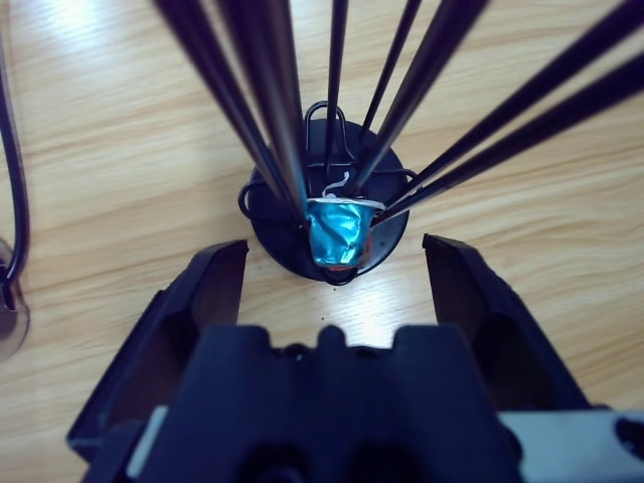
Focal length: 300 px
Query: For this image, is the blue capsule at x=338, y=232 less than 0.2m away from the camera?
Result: Yes.
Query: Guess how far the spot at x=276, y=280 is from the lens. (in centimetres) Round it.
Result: It's roughly 21cm from the lens.
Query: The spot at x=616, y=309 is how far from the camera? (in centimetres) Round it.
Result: I'd say 23cm.
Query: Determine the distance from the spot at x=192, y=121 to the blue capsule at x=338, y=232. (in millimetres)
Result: roughly 148mm
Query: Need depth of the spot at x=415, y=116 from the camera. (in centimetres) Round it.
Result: I'd estimate 21cm.
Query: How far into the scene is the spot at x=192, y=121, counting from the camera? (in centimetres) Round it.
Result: I'd say 21cm.
